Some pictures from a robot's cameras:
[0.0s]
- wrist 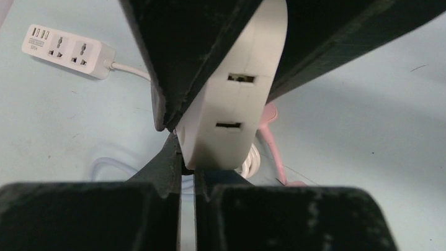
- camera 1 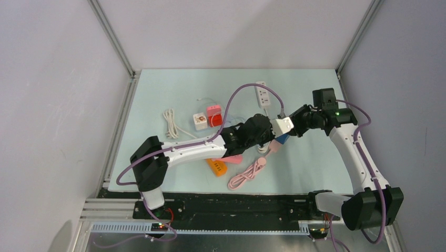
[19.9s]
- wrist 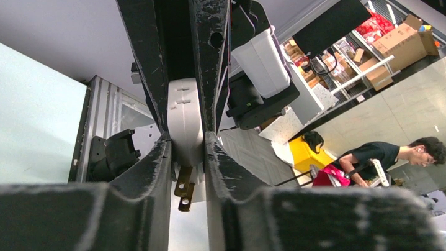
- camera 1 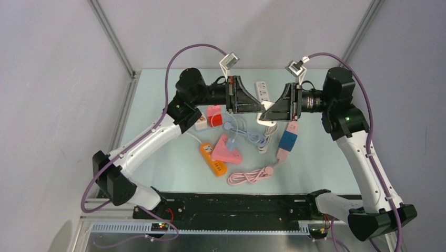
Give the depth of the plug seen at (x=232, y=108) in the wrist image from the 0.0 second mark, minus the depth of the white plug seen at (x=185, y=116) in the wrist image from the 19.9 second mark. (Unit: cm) -6.5cm.
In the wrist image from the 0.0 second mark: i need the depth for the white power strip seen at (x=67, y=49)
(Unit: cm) About 38.7cm.
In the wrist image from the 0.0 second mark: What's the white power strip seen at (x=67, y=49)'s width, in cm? About 4.9cm.
